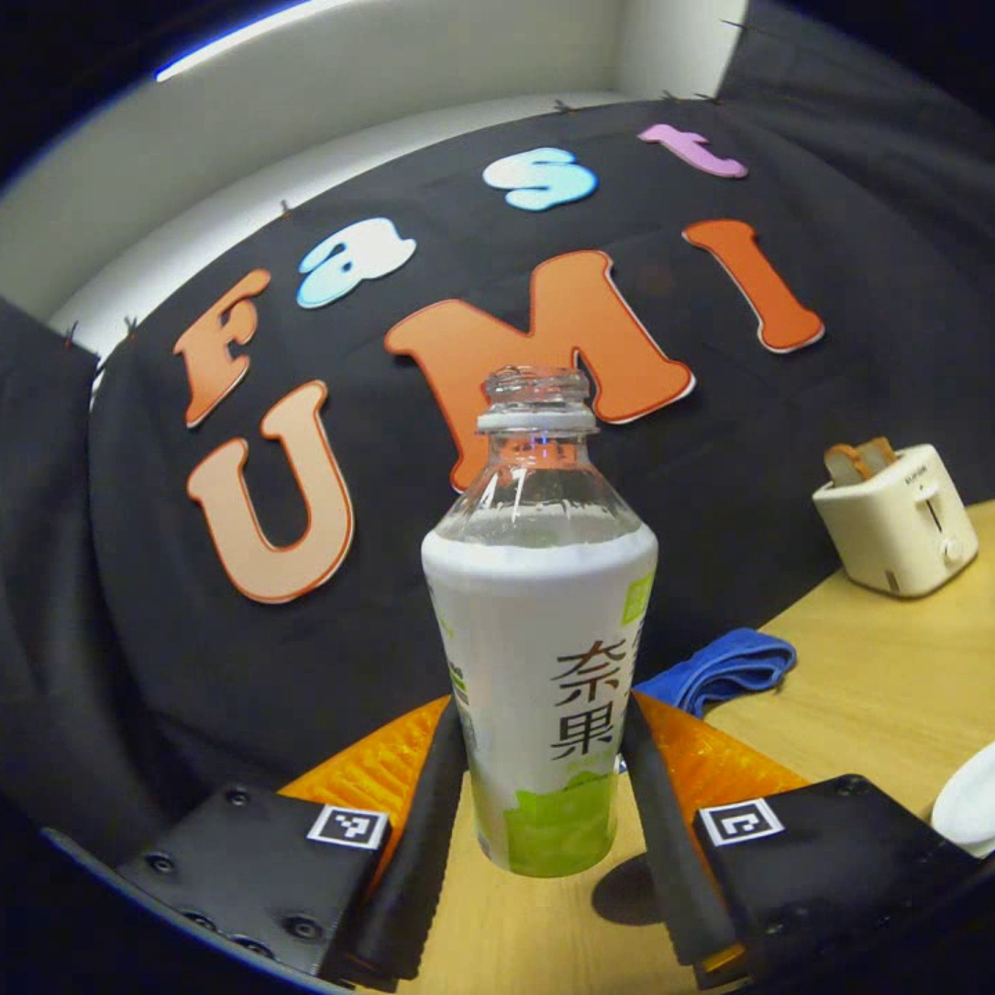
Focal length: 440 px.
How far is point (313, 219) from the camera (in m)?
0.771
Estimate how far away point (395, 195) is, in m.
0.732
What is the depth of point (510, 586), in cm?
8.4
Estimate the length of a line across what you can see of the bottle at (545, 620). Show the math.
Actual size ≈ 4.8 cm
Endpoints: (433, 604), (639, 635)
Apparent size = √((639 - 433)² + (635 - 604)²) = 208 px
